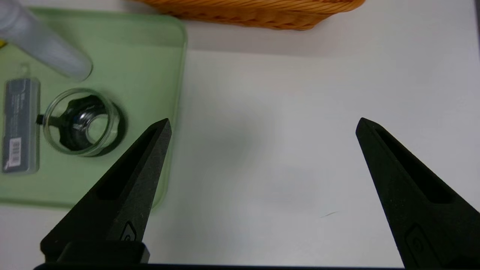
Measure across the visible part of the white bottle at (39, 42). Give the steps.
Physical size: about 3.5 cm
Edge pixels: (30, 55), (51, 29)
Size in the image = sqrt((51 - 30)^2 + (55 - 29)^2) = 33 px
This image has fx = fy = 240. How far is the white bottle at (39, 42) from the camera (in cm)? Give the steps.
Distance = focal length * physical size / size in the image = 240 * 3.5 / 33 = 25.5 cm
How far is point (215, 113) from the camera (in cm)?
31.9
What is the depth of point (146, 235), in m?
0.29
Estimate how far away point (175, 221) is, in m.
0.29
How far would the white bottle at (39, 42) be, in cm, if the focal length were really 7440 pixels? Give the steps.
Distance = focal length * physical size / size in the image = 7440 * 3.5 / 33 = 789.1 cm
